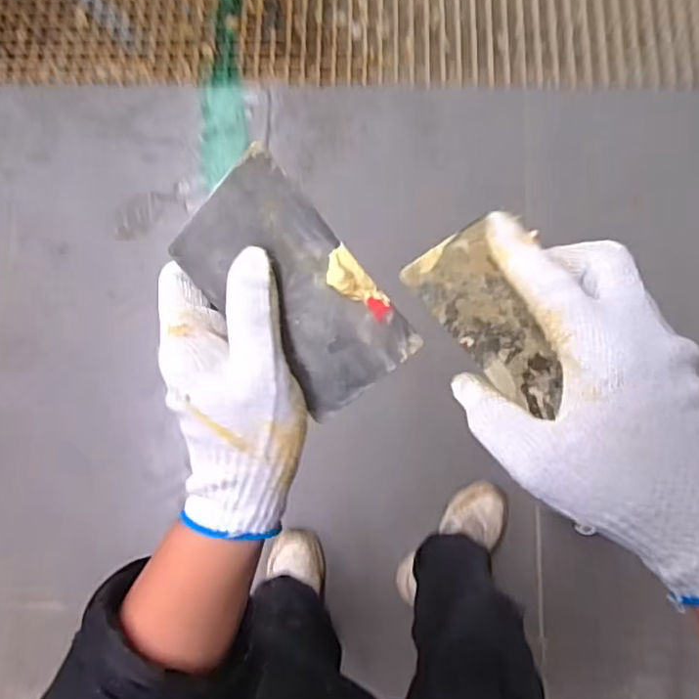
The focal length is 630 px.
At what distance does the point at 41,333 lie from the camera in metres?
1.330

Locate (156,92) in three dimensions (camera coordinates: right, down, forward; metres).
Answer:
(-0.453, -0.604, 1.380)

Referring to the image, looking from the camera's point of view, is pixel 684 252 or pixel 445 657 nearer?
pixel 445 657

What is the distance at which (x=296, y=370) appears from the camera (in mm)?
344

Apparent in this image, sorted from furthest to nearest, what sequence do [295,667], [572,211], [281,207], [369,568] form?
[572,211]
[369,568]
[295,667]
[281,207]

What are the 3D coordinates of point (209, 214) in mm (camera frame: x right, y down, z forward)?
(-73, -71, 315)

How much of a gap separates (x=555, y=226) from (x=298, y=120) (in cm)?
64.9

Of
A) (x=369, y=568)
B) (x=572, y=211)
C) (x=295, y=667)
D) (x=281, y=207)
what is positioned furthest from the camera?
(x=572, y=211)

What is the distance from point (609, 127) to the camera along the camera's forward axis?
1451 mm

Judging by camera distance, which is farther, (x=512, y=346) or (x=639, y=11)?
(x=639, y=11)

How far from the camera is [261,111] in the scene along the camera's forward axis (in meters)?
1.360

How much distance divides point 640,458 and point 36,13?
161.8 cm

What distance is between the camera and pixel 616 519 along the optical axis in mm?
300

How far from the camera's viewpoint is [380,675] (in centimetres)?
119.2

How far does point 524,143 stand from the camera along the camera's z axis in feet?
4.501

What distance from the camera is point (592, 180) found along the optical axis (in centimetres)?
150.1

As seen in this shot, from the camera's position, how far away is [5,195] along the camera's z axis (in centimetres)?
134.3

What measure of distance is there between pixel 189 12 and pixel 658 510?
4.900ft

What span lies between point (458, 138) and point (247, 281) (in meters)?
1.185

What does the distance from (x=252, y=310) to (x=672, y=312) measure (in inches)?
60.08

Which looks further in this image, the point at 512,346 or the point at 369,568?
the point at 369,568

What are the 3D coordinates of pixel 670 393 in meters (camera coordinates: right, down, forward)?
(0.140, 0.017, 0.301)

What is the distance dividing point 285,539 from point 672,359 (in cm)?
104.3
